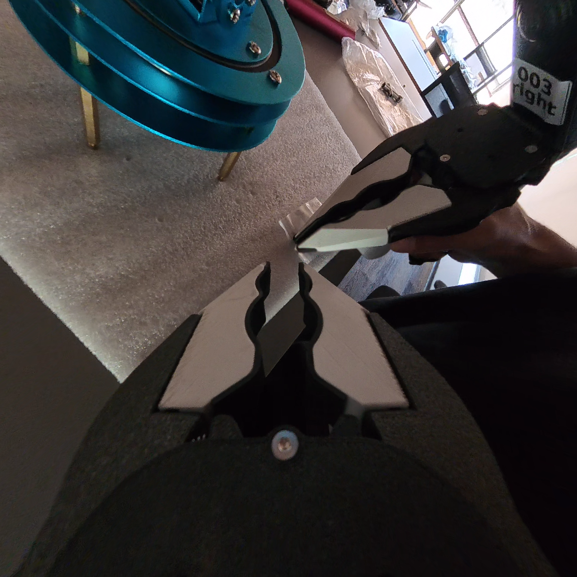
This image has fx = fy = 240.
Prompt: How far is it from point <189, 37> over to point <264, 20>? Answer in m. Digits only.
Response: 0.057

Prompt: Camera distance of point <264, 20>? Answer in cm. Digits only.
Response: 12.3

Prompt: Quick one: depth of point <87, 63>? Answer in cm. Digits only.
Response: 9.2

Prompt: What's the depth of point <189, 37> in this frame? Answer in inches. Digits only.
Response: 3.6

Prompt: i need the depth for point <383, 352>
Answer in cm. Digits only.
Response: 7.9

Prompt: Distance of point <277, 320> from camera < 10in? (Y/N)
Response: Y.

